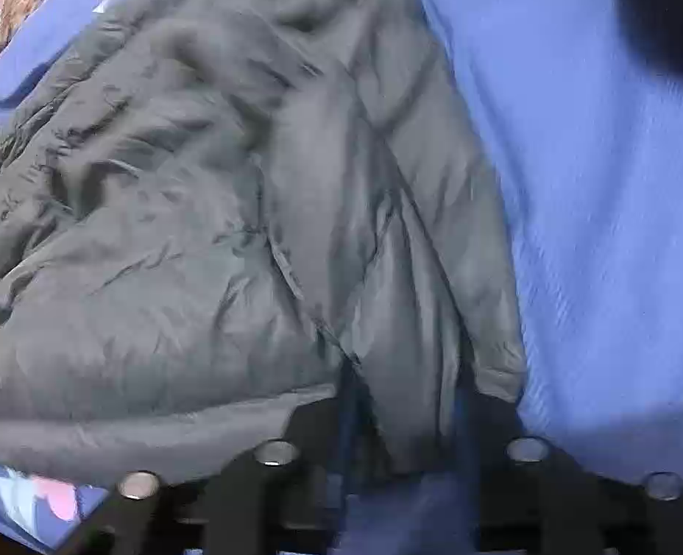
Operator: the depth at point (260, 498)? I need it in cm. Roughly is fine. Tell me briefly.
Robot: About 7 cm.
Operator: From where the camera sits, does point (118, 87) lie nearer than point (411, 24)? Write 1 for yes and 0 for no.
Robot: 0
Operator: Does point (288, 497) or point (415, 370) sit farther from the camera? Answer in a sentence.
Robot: I'd go with point (415, 370).
